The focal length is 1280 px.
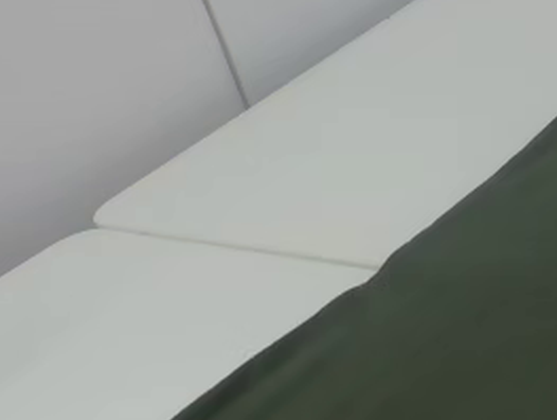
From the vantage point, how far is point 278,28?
1005mm

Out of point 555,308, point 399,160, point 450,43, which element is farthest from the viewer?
point 450,43

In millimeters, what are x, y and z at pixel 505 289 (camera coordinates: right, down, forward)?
(98, 34, 553)

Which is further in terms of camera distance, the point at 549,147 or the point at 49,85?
the point at 49,85

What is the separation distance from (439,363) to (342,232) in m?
0.18

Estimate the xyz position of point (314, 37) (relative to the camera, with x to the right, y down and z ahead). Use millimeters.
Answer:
(28, -135, 1024)

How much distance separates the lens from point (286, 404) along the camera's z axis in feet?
1.75

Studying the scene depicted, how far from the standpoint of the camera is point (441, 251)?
0.61m

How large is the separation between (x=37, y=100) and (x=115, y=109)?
6.0 centimetres

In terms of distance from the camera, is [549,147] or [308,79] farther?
[308,79]

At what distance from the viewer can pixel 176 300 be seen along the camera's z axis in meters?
0.69

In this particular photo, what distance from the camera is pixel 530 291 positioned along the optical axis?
1.782 ft

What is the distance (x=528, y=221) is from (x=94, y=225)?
420 mm

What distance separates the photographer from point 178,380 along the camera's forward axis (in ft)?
1.97

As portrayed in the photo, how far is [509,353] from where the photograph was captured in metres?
0.51

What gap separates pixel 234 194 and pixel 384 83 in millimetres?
147

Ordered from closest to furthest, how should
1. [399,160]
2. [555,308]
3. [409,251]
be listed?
1. [555,308]
2. [409,251]
3. [399,160]

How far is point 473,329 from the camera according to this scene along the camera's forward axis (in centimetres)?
53.3

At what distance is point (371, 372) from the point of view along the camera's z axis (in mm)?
531

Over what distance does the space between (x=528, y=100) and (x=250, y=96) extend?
30.3 cm

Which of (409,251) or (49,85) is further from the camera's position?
(49,85)

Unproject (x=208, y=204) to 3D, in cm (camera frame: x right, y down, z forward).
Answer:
(-4.4, -0.3, 80.5)

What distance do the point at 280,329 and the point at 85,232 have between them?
0.920ft
